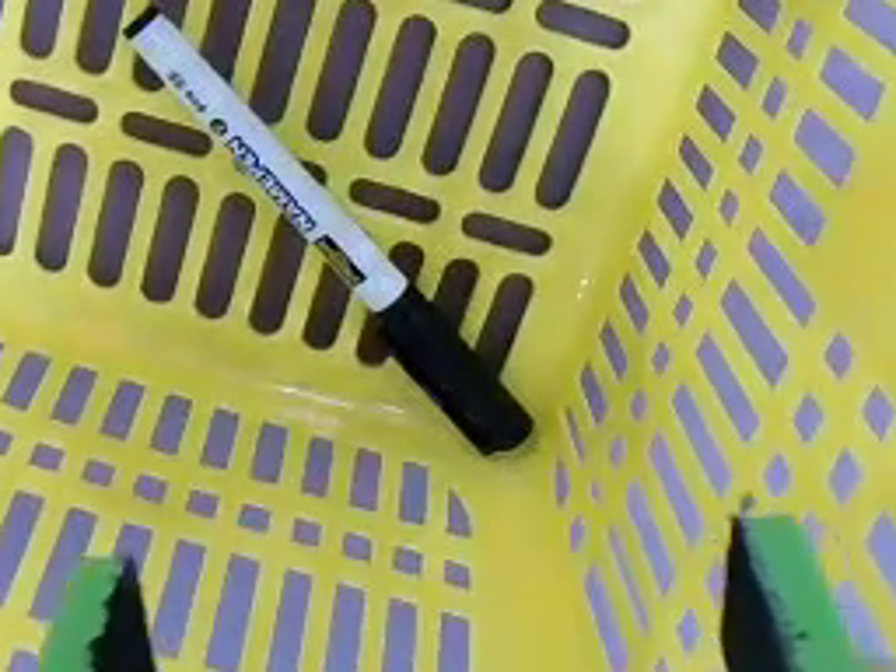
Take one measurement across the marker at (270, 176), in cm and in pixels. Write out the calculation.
Actual span ≈ 13.7 cm
Opposite edges: (130, 23), (518, 446)
Apparent span = √((518 - 130)² + (446 - 23)²) = 574 px
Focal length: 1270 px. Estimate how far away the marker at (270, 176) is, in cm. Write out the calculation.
Distance from the camera = focal length × actual span / apparent span = 1270 × 13.7 / 574 = 30.3 cm
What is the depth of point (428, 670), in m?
0.25
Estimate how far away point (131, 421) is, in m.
0.29
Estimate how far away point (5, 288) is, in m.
0.31
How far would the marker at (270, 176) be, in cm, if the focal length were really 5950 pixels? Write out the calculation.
Distance from the camera = focal length × actual span / apparent span = 5950 × 13.7 / 574 = 142.0 cm
